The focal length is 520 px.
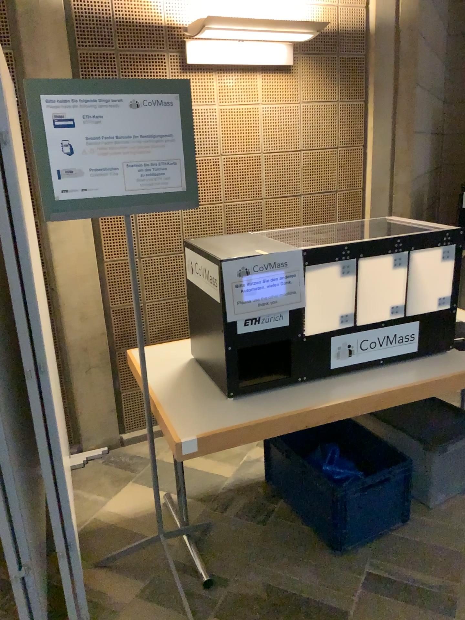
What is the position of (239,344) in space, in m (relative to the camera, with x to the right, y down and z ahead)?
(0.03, 0.14, 1.81)

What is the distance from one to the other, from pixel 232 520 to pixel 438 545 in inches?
34.0

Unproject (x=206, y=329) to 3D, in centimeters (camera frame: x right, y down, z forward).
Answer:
(-10, 10, 207)

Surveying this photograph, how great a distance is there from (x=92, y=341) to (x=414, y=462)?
170cm

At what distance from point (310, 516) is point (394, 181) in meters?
2.13

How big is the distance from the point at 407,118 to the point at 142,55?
1.67 metres

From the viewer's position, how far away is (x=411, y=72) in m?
3.14

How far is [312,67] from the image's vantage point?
2.91 metres

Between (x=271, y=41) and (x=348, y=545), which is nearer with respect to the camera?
(x=348, y=545)

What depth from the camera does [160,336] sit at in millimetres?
2908

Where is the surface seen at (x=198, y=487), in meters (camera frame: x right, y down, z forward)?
(-0.16, 0.90, 2.53)

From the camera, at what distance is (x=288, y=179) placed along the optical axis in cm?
301

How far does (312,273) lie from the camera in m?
1.84

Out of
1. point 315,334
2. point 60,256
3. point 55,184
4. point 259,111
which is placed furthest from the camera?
point 259,111

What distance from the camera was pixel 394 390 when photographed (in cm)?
192

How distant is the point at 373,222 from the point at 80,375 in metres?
1.88

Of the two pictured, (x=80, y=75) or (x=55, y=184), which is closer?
(x=55, y=184)

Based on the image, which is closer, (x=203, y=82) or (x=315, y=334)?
(x=315, y=334)

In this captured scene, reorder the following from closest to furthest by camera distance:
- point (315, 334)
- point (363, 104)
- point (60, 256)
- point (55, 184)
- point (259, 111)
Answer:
point (55, 184) → point (315, 334) → point (60, 256) → point (259, 111) → point (363, 104)

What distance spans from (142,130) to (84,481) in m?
1.85

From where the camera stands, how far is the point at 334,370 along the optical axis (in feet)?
6.52

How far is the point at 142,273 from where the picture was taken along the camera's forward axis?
2.78 metres

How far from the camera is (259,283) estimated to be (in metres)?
1.76
